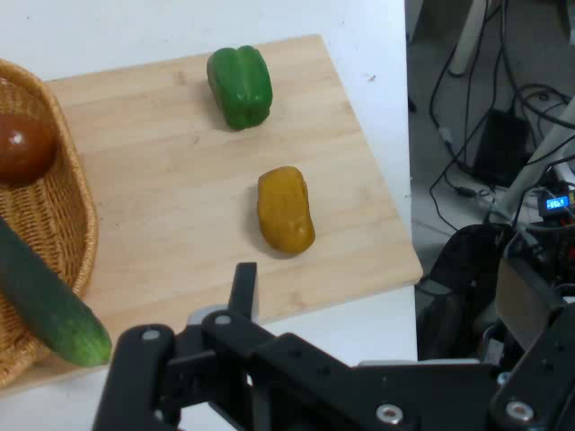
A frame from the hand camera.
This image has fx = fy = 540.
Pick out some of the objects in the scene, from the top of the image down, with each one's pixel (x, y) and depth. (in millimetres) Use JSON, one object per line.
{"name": "green bell pepper", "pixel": [239, 81], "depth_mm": 591}
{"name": "black power adapter", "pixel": [501, 154], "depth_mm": 1355}
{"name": "wooden cutting board", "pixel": [173, 189], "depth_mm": 589}
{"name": "wicker basket", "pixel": [55, 215], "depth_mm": 556}
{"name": "yellow potato", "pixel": [286, 224], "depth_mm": 522}
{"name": "green cucumber", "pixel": [48, 307], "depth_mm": 418}

